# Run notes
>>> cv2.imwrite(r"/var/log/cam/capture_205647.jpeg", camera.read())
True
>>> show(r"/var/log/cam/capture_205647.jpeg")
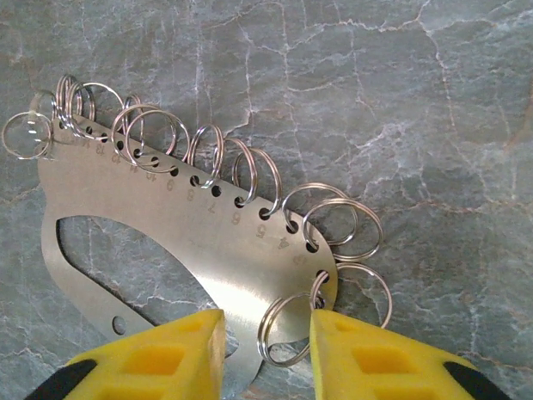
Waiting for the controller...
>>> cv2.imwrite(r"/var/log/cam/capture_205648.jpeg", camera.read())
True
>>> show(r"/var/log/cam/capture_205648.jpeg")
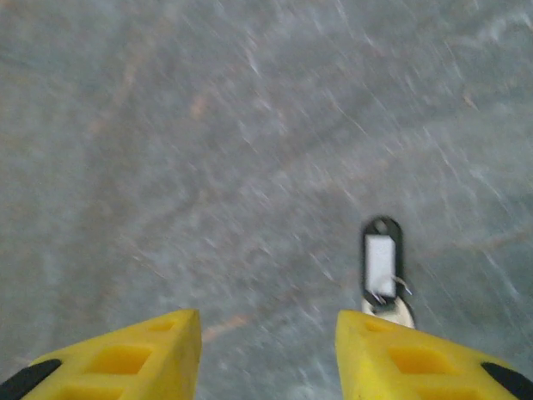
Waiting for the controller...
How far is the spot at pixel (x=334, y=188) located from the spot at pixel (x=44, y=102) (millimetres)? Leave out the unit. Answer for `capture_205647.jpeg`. 148
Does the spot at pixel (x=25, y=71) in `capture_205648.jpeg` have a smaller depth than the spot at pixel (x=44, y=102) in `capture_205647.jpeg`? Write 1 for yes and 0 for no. 0
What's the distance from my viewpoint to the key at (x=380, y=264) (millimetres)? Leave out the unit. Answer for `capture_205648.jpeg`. 178
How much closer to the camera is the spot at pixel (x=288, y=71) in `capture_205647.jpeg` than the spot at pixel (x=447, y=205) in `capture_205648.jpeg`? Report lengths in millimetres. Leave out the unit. 54
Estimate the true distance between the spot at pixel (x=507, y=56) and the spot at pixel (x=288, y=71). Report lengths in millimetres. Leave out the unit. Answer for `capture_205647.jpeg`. 61
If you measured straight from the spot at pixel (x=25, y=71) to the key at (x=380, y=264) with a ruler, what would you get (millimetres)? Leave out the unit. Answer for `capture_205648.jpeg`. 576
